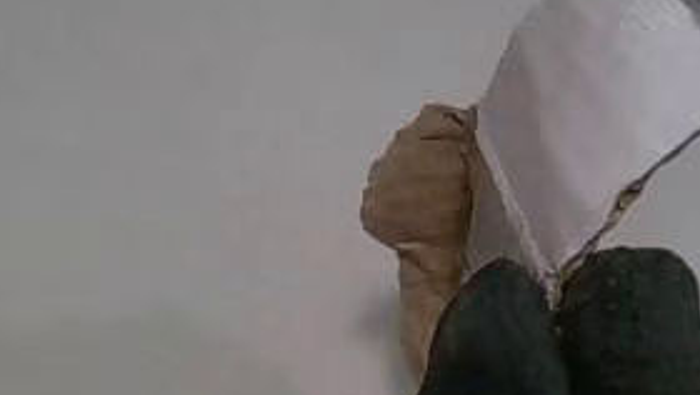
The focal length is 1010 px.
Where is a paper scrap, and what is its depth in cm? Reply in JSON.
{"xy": [601, 106], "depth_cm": 10.6}
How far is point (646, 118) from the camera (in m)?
0.103
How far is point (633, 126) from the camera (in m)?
0.103
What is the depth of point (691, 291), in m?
0.091
